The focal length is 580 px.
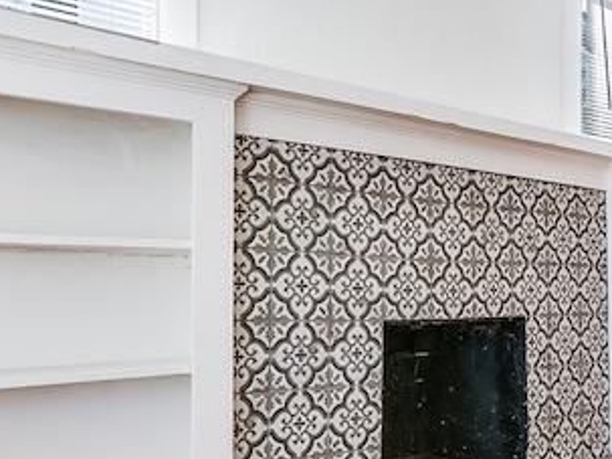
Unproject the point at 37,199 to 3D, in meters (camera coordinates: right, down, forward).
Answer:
(-0.89, -0.09, 1.95)

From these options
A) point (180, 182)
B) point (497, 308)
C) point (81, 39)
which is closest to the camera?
point (81, 39)

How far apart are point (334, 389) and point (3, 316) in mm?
1169

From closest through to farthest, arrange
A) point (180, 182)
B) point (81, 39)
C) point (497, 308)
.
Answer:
point (81, 39), point (180, 182), point (497, 308)

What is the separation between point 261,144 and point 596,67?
2.52 metres

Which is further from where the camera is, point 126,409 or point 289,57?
point 289,57

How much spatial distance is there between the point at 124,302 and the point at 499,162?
70.2 inches

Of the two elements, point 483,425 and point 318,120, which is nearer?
point 318,120

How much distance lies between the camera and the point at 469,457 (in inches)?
109

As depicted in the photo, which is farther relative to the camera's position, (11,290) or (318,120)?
(318,120)

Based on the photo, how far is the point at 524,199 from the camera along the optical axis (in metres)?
2.84

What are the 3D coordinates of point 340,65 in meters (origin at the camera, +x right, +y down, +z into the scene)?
(0.15, -0.70, 2.65)

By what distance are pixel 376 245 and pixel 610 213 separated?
1.60m

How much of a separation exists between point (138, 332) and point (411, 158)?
129 centimetres

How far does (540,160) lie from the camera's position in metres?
2.91

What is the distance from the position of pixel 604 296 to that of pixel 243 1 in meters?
2.34

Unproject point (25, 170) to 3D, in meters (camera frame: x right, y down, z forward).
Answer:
(-0.92, -0.18, 1.94)

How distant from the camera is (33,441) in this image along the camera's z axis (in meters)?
1.86

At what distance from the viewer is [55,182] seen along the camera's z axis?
6.51ft

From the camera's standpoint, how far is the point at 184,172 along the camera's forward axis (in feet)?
7.14

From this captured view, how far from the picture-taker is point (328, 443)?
6.94ft

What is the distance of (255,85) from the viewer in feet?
6.69

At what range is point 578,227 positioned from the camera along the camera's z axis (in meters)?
3.04
